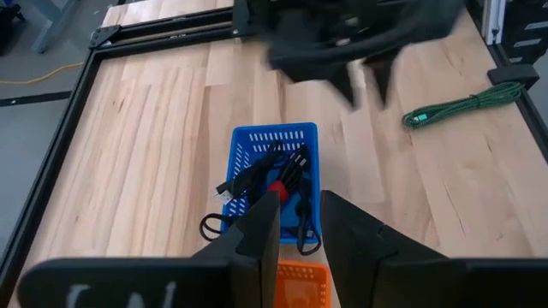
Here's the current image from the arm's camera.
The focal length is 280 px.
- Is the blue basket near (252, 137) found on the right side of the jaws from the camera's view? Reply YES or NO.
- NO.
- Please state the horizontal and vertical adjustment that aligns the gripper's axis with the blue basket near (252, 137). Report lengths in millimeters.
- It's 45 mm left and 52 mm down in the gripper's frame.
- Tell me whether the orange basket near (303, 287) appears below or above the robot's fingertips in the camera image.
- The orange basket near (303, 287) appears below the robot's fingertips in the camera image.
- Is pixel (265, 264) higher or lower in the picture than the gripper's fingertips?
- Pixel (265, 264) is lower in the picture.
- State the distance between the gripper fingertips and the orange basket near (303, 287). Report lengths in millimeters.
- I'd put it at 249 mm.
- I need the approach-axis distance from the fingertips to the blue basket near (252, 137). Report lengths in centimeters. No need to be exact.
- Roughly 28 cm.
